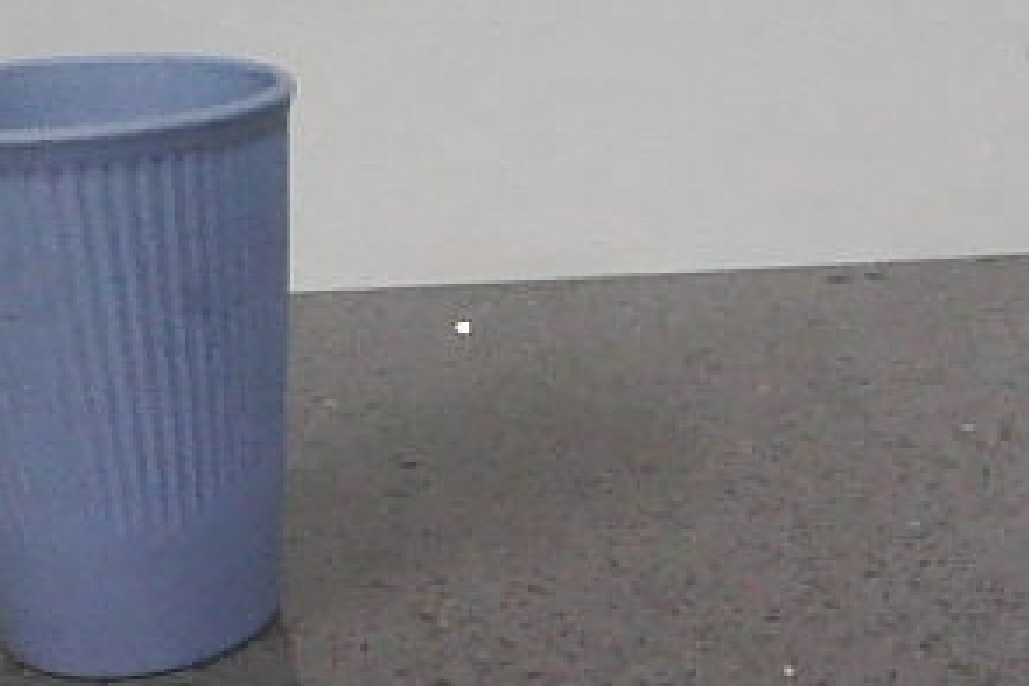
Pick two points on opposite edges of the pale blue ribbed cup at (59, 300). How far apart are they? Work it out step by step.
Physical size ~ 12.2 cm
Edge pixels: (59, 61), (59, 673)
Apparent size = 673 - 61 = 612 px
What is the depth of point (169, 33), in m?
0.54
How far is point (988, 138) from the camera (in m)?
0.56
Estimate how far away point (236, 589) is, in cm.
33.3
